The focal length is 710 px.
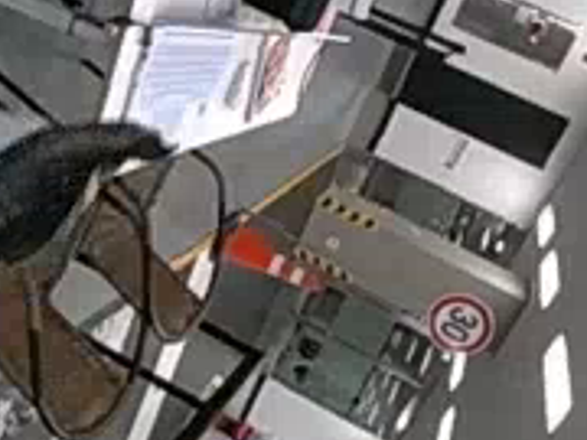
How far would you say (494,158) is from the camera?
9.073 m

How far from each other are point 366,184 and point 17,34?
750.3 cm

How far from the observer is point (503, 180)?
9132mm

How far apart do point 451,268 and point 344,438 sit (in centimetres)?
332.7

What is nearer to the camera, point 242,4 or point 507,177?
point 242,4

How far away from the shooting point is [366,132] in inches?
358.29

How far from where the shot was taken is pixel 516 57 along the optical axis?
8.778m

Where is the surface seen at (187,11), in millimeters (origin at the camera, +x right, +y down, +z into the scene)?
(-169, -328, 1125)

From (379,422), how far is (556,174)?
13.736 ft

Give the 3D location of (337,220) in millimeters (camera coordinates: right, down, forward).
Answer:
(479, 9, 7980)

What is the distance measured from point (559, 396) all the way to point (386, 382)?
4807mm

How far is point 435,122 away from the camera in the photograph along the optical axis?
9112 mm

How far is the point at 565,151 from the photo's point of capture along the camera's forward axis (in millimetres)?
8942

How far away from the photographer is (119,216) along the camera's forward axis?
1900 mm

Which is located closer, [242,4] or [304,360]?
[242,4]

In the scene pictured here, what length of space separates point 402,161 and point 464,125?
34.27 inches

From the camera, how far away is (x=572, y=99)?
8786 mm

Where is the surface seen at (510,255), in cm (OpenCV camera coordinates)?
(277.5, 47.5, 927.7)

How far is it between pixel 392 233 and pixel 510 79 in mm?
2515

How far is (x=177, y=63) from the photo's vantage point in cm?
113.4
